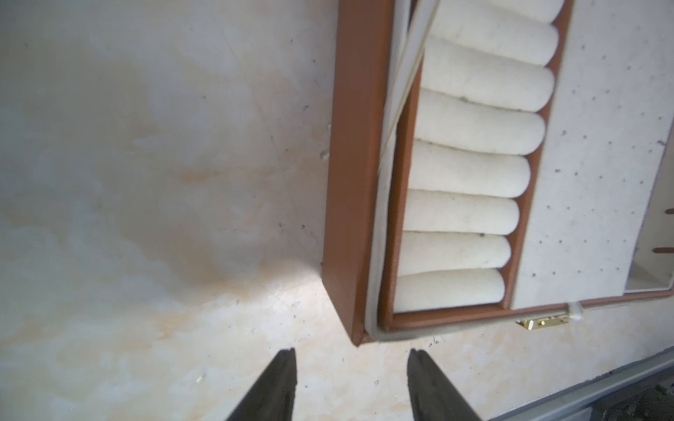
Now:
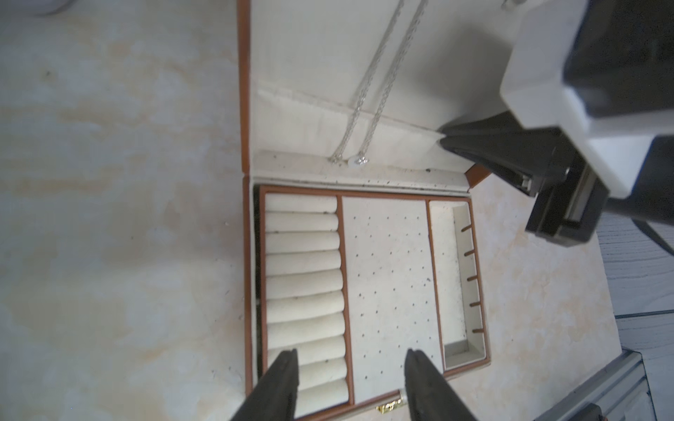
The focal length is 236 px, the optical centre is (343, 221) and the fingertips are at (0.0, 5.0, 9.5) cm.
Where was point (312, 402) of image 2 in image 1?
[454, 292]
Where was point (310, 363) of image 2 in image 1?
[463, 232]
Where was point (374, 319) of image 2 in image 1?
[570, 184]
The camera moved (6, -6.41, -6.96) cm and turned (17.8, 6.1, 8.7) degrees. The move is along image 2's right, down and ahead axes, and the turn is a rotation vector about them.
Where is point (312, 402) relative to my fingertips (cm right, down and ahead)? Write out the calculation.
In image 1: (454, 292)
Lens distortion: small
Without the rotation = (454, 292) rotated by (-17.8, -6.1, -8.7) degrees = (454, 358)
Shift in x = 454 − 312 = 142 px
Pixels from centre = 454 − 343 = 111 px
Depth = (focal length × move right − pixels from centre × move ahead) ÷ shift = (236 × 6 − 111 × (-6.96)) ÷ 142 = (1416 − (-772.56)) ÷ 142 = 2188.56 ÷ 142 = 15.4 cm
Right of the camera ≈ -2.1 cm
Down from the camera ≈ 11.1 cm
Offset = (right, down, depth) − fingertips = (-2.1, 11.1, 15.4) − (0.0, 5.0, 9.5) = (-2.1, 6.1, 5.9) cm
If I closed now, would that point be between the fingertips? no
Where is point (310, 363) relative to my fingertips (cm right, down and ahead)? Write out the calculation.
In image 1: (463, 232)
Lens distortion: small
Without the rotation = (463, 232) rotated by (-17.8, -6.1, -8.7) degrees = (444, 289)
Shift in x = 444 − 310 = 134 px
Pixels from centre = 444 − 343 = 101 px
Depth = (focal length × move right − pixels from centre × move ahead) ÷ shift = (236 × 6 − 101 × (-6.96)) ÷ 134 = (1416 − (-702.96)) ÷ 134 = 2118.96 ÷ 134 = 15.8 cm
Right of the camera ≈ -2.3 cm
Down from the camera ≈ 8.9 cm
Offset = (right, down, depth) − fingertips = (-2.3, 8.9, 15.8) − (0.0, 5.0, 9.5) = (-2.3, 3.9, 6.3) cm
If I closed now, would that point be between the fingertips? no
